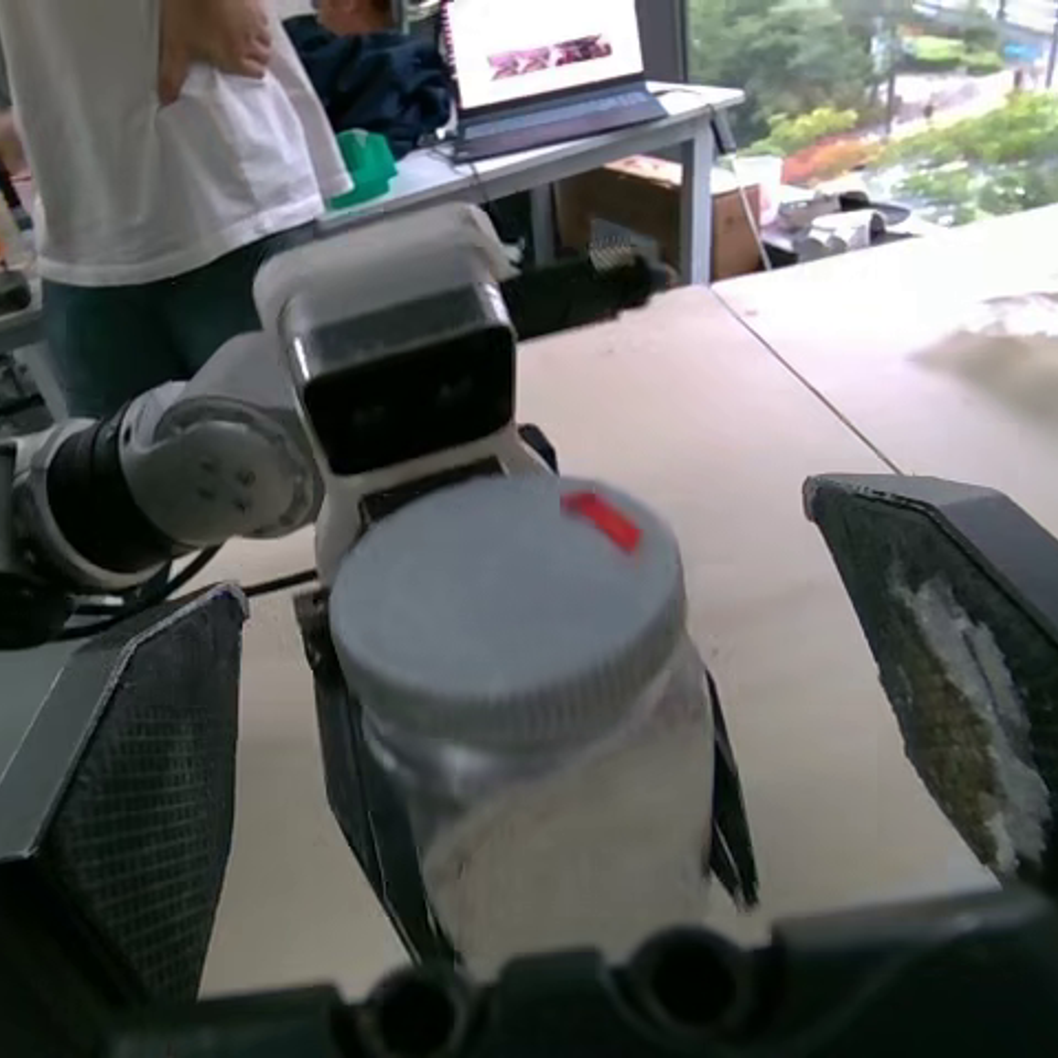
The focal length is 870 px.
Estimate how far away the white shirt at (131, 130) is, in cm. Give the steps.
True size ≈ 32.8 cm
Edge pixels: (24, 149), (315, 100)
Apparent size = √((315 - 24)² + (149 - 100)²) = 295 px
Distance = focal length × true size / apparent size = 870 × 32.8 / 295 = 96.7 cm
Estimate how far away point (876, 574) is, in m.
0.088
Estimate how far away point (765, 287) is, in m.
0.659
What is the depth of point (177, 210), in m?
0.944
